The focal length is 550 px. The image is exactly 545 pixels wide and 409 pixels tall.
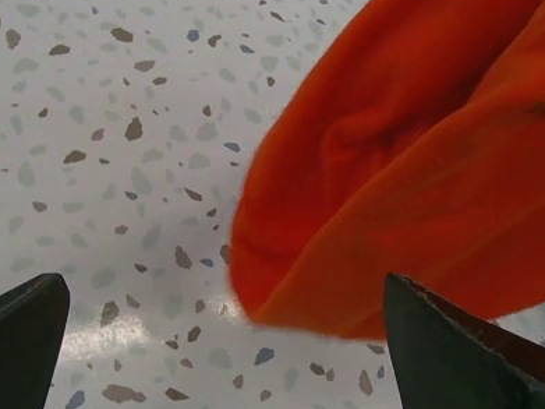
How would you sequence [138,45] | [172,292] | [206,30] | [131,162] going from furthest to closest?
[206,30] > [138,45] > [131,162] > [172,292]

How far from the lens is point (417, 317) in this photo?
4.74 inches

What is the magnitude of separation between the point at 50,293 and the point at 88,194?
1.055 ft

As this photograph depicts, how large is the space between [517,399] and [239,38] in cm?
52.7

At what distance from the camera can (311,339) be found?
46.5 centimetres

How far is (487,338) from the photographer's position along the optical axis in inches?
3.92

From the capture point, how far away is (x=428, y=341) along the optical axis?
113mm

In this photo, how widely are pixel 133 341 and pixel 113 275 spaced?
5.3 centimetres

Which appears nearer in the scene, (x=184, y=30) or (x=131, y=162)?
(x=131, y=162)

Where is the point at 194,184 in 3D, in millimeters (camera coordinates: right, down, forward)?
(-69, -17, 478)

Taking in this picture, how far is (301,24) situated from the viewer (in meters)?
0.602

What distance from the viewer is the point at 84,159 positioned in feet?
1.472

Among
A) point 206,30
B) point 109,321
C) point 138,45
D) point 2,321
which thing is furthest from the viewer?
point 206,30

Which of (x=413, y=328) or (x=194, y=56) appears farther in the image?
(x=194, y=56)

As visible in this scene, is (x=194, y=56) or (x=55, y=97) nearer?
(x=55, y=97)

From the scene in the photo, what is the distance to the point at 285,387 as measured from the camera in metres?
0.441

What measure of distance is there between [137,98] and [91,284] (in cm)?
17.6

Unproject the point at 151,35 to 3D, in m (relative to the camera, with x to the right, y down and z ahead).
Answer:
(-0.118, -0.164, 0.521)

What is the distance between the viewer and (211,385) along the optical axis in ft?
1.376

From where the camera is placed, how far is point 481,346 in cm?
9.4

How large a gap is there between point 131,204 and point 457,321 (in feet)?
1.232

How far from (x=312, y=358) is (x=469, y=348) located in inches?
14.94

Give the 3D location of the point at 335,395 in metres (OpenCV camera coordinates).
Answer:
(0.052, 0.158, 0.455)
